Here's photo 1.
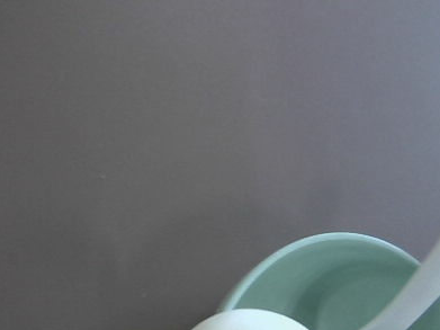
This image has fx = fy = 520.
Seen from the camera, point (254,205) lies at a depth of 285 mm.
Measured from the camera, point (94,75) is 273 mm away.
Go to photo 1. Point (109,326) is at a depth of 245 mm.
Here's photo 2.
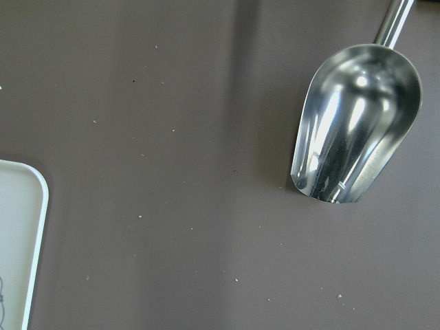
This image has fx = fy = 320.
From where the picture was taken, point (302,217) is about 318 mm away.
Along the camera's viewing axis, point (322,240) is 315 mm out.
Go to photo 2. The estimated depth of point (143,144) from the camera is 333 mm.
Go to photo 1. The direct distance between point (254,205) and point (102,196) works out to 82 mm.
